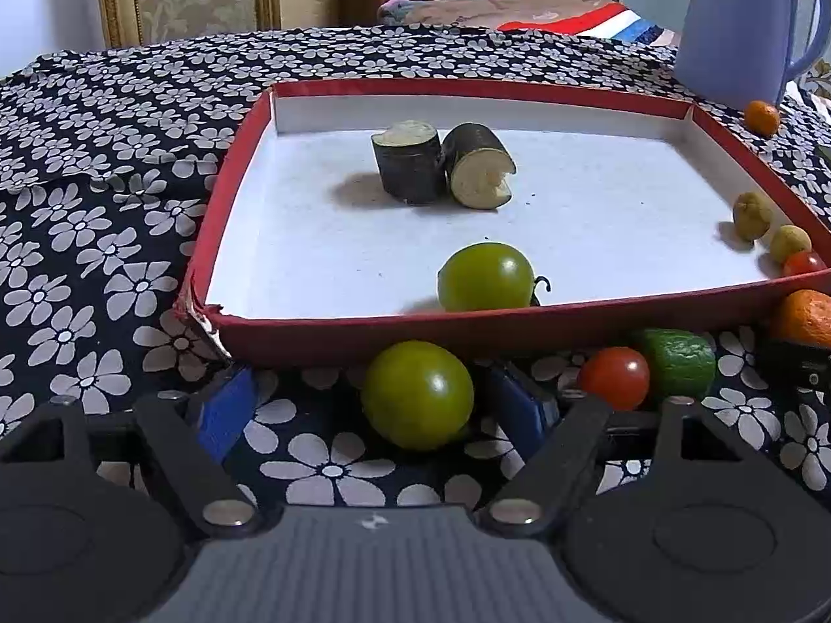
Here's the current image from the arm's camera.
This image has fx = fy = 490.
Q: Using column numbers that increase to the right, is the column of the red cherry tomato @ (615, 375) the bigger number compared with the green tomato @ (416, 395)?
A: Yes.
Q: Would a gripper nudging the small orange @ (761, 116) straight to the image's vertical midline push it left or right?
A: Left.
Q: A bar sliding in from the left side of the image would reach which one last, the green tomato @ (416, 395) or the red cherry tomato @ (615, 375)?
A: The red cherry tomato.
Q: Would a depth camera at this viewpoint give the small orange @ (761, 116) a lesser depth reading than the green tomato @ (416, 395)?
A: No.
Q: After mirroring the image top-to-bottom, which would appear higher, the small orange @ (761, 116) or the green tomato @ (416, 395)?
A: The green tomato.
